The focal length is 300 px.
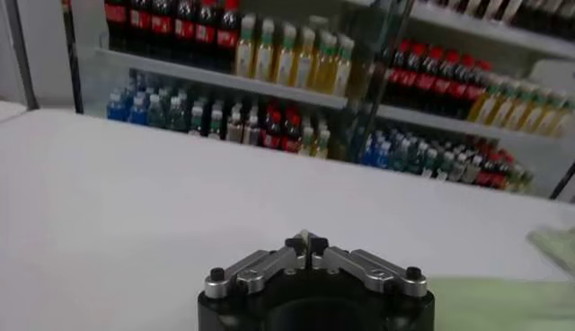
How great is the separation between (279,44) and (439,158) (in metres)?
0.837

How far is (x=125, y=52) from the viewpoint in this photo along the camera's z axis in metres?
1.015

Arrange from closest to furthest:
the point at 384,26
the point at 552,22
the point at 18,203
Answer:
the point at 18,203 < the point at 384,26 < the point at 552,22

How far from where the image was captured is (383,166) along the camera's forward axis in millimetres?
1265

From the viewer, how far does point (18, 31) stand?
149.7 cm

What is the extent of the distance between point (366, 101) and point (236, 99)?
0.578 metres

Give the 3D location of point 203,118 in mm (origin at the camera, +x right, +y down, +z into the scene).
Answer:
(-331, -204, 1165)

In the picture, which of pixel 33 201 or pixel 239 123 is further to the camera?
pixel 239 123

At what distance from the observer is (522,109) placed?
121.5 centimetres

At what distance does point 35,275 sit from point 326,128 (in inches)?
45.23

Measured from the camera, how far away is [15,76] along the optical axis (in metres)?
1.613

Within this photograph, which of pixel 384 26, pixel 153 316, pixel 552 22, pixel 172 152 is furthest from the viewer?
pixel 552 22

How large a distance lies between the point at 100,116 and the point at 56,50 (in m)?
0.843

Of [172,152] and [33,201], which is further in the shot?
[172,152]

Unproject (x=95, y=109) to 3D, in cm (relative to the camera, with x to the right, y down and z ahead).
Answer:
(-69.0, -21.9, 105.6)

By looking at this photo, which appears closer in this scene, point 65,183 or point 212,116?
point 65,183

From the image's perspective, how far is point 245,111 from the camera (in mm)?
1246

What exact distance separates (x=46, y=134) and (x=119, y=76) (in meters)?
0.976

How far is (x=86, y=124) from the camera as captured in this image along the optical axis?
36.7 centimetres

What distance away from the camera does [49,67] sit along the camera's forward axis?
159.8cm

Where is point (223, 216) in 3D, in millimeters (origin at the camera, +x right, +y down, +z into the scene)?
(-61, 44, 282)

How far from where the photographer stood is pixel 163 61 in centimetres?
101.8

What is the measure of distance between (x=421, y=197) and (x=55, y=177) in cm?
42.1
